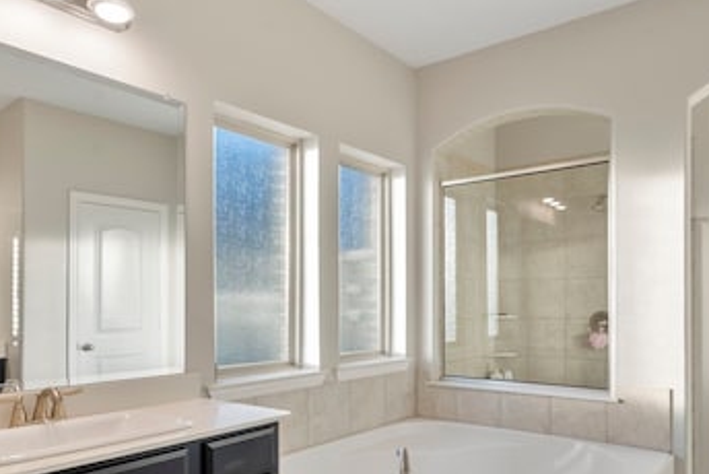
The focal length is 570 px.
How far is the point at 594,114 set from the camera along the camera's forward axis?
283cm

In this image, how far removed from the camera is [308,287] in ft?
9.56

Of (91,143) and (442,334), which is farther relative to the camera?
(442,334)

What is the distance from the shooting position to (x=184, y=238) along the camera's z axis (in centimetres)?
234

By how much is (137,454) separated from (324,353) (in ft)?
4.36

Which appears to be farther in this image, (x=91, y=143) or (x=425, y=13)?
(x=425, y=13)

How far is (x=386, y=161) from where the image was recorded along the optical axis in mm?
3424

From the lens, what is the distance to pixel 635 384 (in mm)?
2508

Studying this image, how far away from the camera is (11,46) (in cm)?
198

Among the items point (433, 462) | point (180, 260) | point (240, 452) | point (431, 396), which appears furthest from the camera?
point (431, 396)

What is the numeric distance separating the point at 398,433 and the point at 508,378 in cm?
85

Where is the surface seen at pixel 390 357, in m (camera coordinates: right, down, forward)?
(0.23, 0.73, 3.35)

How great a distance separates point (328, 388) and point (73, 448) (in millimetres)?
1471

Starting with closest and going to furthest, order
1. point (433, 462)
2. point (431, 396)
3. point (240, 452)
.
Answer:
point (240, 452) → point (433, 462) → point (431, 396)

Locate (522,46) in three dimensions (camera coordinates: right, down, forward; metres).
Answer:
(0.95, -1.04, 3.15)

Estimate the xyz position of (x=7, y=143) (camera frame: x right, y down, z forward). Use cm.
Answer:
(-103, -27, 194)

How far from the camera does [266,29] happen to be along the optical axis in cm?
278

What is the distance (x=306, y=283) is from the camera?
2922 millimetres

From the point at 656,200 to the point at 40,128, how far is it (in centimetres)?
248

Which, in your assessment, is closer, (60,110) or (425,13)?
(60,110)

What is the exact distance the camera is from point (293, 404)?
269 cm

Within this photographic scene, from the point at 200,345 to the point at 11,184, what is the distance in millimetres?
850

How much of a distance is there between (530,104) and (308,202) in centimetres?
132
